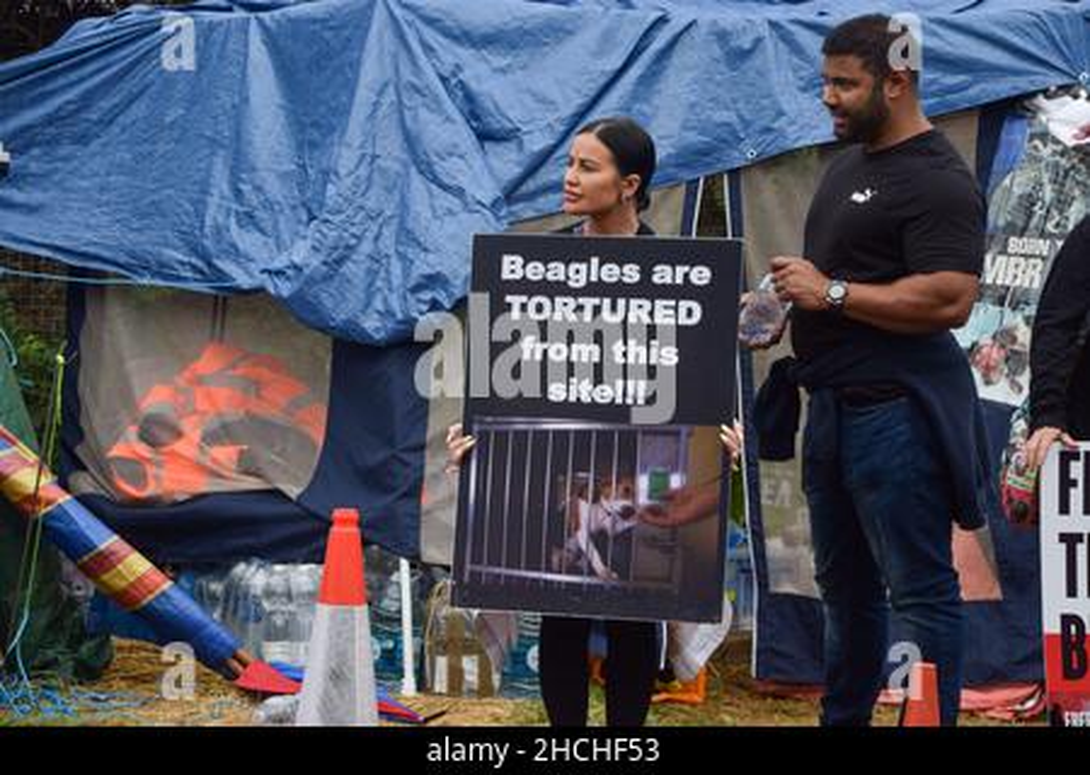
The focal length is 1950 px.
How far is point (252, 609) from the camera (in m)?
7.523
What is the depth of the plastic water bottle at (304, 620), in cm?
750.0
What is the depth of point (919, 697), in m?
4.652
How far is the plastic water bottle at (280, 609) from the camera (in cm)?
749.2
